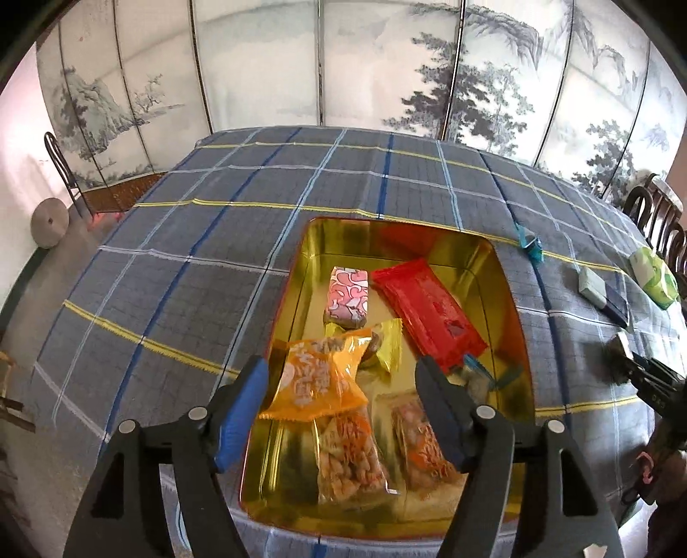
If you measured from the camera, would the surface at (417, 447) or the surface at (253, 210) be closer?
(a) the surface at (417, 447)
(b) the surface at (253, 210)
a
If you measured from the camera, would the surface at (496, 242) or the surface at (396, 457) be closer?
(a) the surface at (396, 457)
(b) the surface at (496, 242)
a
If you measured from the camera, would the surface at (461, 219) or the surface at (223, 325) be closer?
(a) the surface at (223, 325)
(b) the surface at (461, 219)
a
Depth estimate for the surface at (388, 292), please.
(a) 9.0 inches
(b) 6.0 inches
a
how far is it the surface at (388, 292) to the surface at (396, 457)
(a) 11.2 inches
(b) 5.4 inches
b
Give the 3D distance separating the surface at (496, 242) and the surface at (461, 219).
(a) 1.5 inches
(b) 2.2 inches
b
